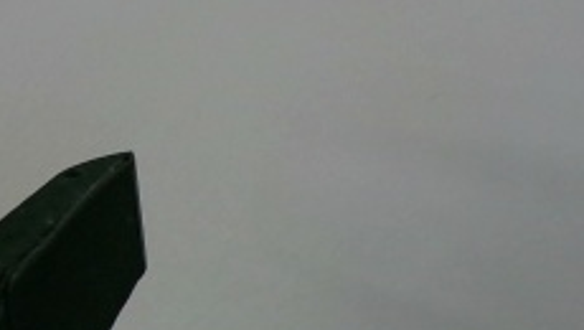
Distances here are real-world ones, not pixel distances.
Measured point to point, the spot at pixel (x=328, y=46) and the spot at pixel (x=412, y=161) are 8 centimetres apart.
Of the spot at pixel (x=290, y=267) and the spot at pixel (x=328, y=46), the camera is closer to the spot at pixel (x=290, y=267).
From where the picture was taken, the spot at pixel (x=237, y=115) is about 23 centimetres away.
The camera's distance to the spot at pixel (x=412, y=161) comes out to 19 centimetres.
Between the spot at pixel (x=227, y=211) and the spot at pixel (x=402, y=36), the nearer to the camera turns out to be the spot at pixel (x=227, y=211).
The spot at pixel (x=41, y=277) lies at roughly 7 centimetres from the camera.
